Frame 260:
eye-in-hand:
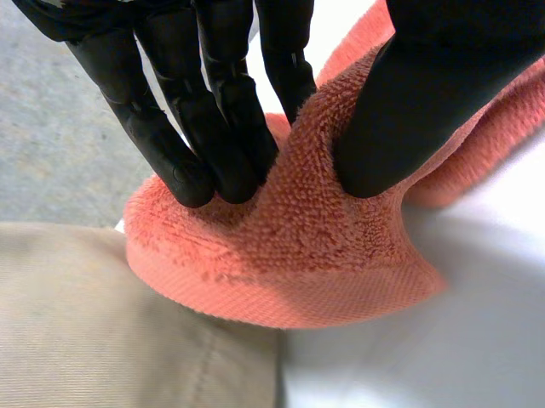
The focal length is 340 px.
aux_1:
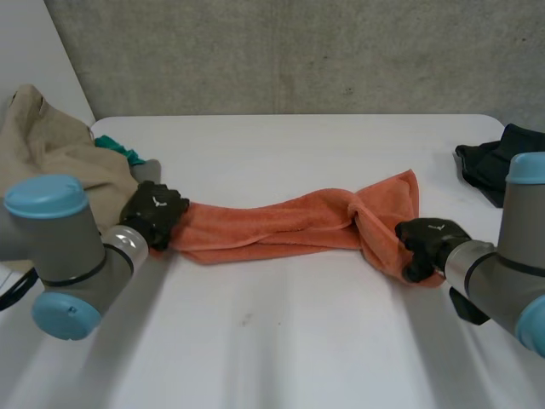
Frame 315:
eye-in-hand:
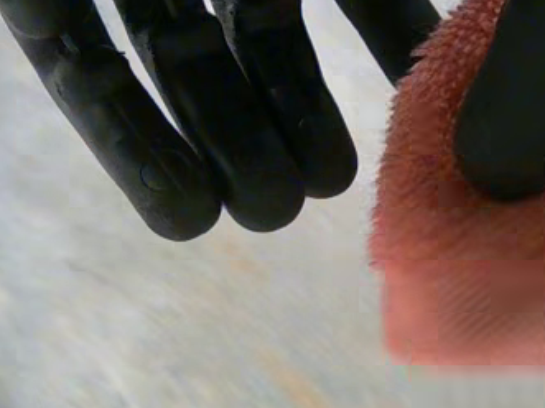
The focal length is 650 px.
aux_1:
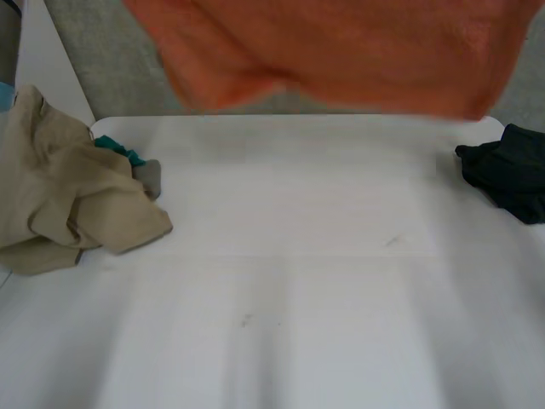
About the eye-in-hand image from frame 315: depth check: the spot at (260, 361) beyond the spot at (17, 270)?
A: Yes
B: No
B
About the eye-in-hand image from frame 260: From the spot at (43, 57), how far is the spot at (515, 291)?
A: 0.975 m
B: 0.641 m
B
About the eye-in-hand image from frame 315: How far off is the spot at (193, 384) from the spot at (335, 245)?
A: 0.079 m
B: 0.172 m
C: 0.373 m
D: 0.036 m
B
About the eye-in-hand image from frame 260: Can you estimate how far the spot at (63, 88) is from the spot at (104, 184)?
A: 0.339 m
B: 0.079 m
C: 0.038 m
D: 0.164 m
D
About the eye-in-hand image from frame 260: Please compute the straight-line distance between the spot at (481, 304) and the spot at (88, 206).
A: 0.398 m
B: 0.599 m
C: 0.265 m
B
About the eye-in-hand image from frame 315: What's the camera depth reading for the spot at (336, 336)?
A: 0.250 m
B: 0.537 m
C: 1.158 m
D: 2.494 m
B
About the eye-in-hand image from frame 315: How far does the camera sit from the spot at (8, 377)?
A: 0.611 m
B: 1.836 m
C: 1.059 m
A
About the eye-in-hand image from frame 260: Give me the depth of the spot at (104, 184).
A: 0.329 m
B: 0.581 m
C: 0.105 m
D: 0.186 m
B
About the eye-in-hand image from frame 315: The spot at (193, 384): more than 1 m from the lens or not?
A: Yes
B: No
B
